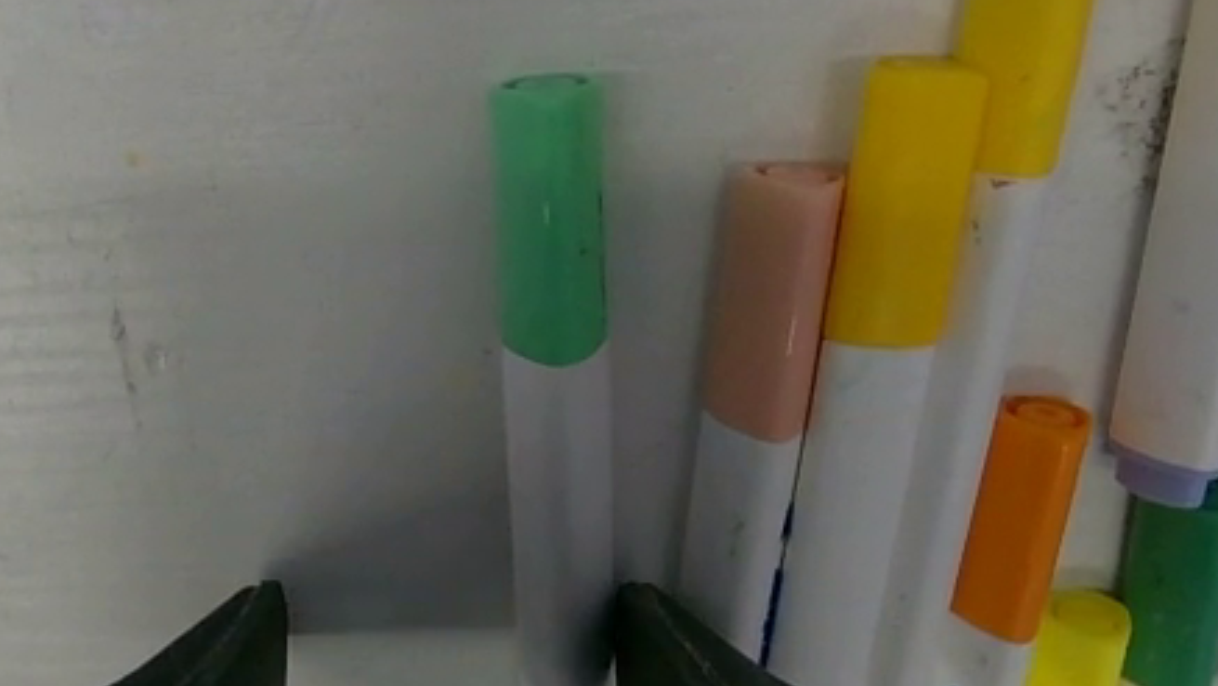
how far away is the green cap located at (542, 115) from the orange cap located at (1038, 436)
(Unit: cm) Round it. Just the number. 7
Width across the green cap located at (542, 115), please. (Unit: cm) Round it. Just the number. 1
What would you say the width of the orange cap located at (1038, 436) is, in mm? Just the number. 10
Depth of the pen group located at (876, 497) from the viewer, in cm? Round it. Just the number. 13
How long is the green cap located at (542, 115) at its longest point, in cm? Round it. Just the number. 3
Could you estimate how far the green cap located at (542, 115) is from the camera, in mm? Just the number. 115
